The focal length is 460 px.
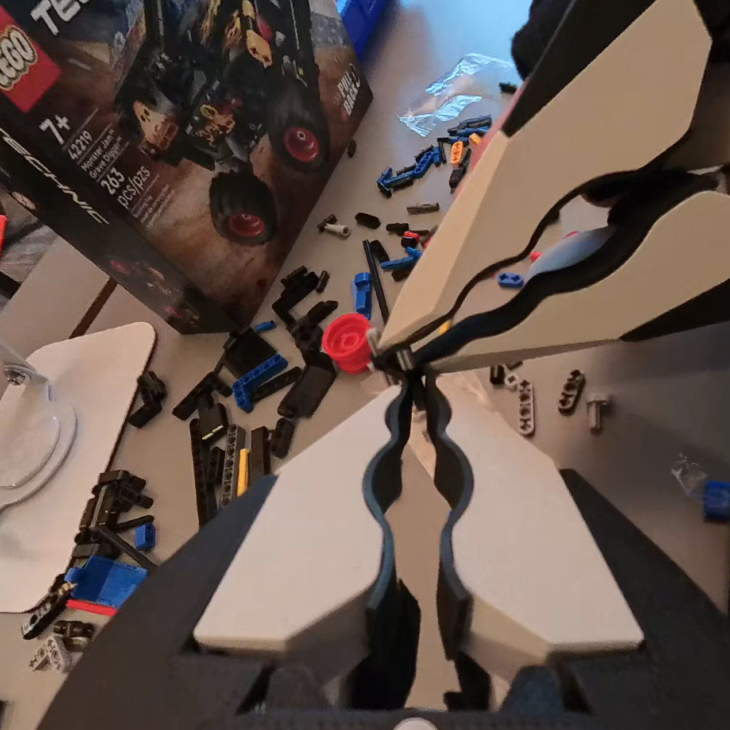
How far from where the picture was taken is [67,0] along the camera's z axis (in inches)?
10.38

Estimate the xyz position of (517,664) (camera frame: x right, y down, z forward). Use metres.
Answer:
(0.022, 0.043, 0.058)

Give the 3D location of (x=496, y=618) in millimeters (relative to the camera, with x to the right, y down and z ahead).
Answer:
(19, 37, 60)

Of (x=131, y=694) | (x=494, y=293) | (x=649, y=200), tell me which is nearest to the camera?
(x=131, y=694)

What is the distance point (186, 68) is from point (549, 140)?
276 millimetres

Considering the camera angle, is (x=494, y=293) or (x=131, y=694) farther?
(x=494, y=293)

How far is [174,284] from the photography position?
33.0 centimetres

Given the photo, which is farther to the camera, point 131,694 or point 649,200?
point 649,200

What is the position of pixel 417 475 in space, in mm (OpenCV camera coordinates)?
(28, 58, 229)

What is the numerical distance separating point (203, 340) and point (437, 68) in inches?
12.26

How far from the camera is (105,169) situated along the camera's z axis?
0.278m

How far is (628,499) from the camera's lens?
0.177m

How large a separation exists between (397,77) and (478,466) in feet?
1.527

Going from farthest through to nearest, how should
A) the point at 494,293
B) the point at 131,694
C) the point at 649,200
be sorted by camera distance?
the point at 494,293 > the point at 649,200 > the point at 131,694

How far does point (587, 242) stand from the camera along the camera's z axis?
150mm

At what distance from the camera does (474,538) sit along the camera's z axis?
0.242ft

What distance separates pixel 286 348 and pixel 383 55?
342 mm

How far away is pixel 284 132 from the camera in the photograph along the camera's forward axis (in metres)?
0.376

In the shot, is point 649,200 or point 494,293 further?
point 494,293

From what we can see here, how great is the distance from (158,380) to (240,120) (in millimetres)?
187

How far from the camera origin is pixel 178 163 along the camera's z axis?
0.310 metres

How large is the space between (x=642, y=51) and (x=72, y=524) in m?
0.375

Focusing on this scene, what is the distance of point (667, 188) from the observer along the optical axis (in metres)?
0.116
